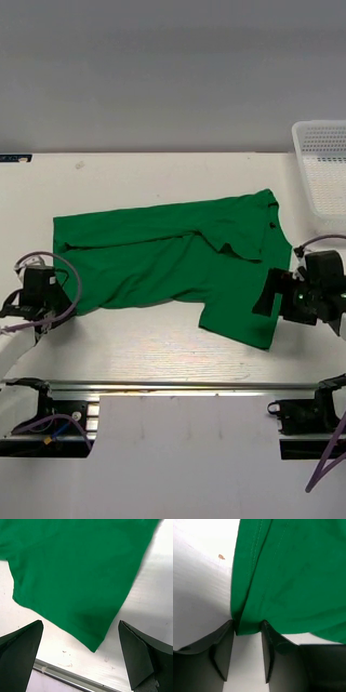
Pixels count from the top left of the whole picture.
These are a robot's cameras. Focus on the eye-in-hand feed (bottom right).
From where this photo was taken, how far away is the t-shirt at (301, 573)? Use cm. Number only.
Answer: 15.2
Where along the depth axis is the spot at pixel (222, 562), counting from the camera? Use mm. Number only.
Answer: 130
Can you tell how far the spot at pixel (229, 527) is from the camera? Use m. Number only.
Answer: 0.124
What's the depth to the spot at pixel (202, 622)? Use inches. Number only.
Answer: 5.5
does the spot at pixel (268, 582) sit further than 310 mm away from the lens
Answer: no
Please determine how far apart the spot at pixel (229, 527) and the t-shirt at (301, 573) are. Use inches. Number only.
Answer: 3.3
